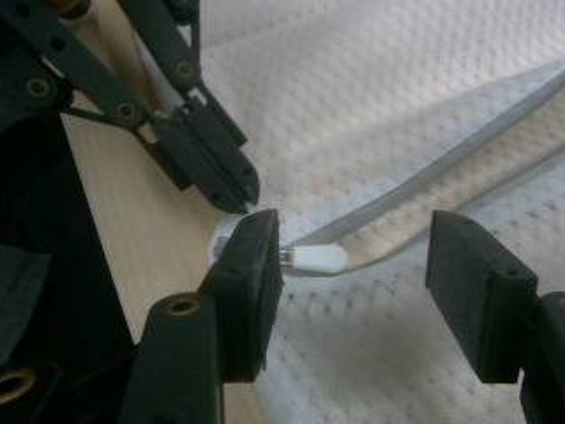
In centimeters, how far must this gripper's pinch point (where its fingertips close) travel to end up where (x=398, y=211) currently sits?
4.2

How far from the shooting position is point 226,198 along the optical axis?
0.470 ft

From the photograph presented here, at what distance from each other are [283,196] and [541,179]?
9.6cm

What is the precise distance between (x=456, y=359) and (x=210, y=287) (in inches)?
3.52

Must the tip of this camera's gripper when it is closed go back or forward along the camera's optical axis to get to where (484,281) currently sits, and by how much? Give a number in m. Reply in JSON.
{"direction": "back", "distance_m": 0.045}

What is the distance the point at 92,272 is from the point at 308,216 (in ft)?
0.40

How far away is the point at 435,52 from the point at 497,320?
0.465 feet

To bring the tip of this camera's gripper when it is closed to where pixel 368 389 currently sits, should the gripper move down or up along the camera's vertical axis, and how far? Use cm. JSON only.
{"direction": "down", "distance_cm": 5.1}

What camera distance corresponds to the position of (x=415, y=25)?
0.17 m

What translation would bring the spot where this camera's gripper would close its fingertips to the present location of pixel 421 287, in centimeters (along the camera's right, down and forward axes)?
(2.6, 1.8, 1.2)

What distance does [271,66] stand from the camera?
0.18 meters

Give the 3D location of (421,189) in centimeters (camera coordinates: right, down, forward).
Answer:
(5.4, -0.9, 14.5)

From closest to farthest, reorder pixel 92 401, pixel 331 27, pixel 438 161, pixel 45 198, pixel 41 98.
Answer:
pixel 92 401
pixel 41 98
pixel 438 161
pixel 331 27
pixel 45 198

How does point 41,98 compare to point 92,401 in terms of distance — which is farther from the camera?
point 41,98

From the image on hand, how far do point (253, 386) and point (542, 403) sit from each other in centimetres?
9.3

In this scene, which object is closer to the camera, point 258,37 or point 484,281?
point 484,281

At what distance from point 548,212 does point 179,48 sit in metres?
0.14

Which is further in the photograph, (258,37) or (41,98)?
(258,37)

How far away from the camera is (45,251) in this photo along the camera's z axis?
20.6 cm

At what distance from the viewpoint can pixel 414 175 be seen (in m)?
0.15

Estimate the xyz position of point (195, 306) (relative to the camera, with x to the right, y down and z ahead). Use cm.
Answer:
(-1.5, 1.6, 6.7)

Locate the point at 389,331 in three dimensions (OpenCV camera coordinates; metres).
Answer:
(0.035, 0.039, 0.124)

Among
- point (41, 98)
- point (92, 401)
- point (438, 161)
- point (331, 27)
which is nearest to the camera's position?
point (92, 401)

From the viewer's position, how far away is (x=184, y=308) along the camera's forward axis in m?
0.07

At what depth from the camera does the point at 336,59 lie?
173 mm

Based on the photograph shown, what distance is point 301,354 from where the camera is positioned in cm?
12.8

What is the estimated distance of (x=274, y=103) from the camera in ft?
0.55
